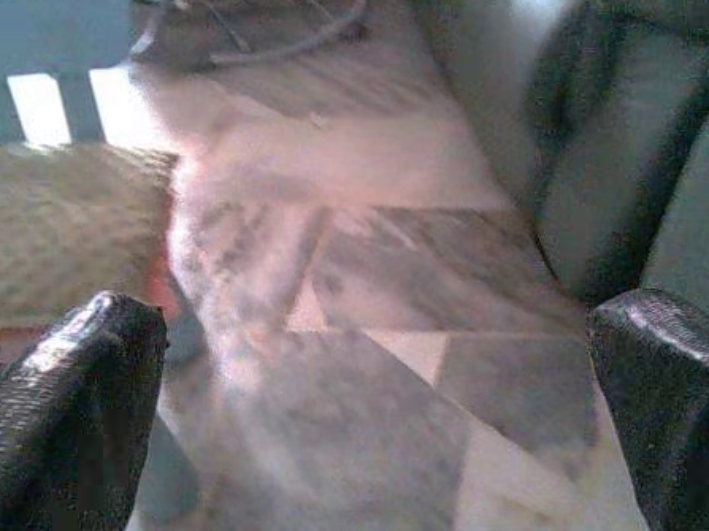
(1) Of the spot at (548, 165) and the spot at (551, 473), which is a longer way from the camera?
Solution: the spot at (548, 165)
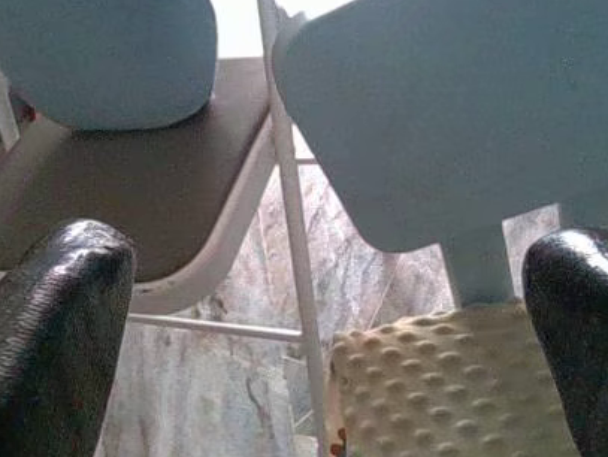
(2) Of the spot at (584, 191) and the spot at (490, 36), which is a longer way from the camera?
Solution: the spot at (584, 191)
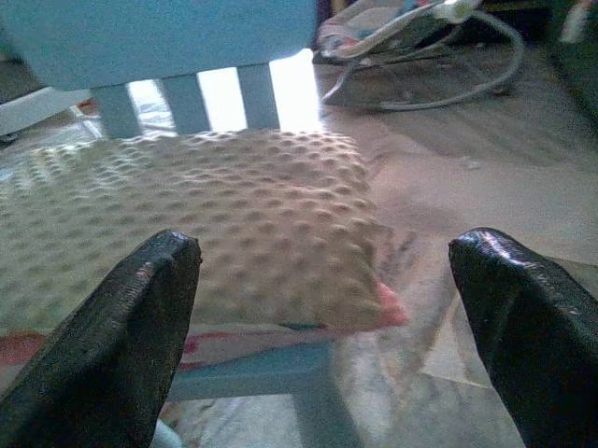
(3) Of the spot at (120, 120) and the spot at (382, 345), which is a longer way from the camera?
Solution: the spot at (382, 345)
